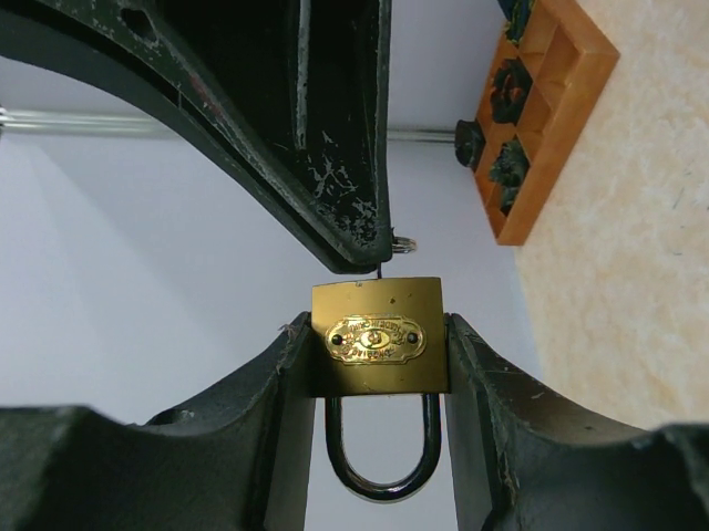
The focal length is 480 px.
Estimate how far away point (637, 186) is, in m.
0.544
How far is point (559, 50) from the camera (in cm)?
63.6
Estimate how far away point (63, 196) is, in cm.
83.5
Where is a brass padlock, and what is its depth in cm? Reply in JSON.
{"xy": [379, 326], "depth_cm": 12.6}
